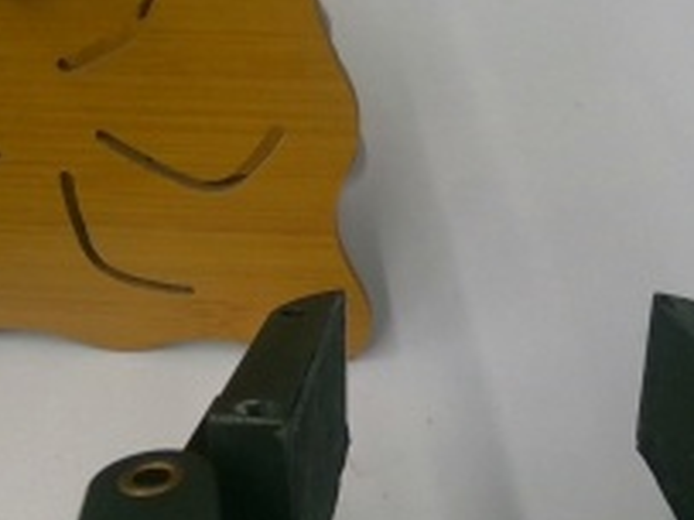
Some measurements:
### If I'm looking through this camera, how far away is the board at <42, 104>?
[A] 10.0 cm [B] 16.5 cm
B

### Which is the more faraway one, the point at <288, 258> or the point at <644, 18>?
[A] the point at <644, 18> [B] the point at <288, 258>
A

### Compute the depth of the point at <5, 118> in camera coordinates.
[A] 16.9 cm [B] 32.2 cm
A

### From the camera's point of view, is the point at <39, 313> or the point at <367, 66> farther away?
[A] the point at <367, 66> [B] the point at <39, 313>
A

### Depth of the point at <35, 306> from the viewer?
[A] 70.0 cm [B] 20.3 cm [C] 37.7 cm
B

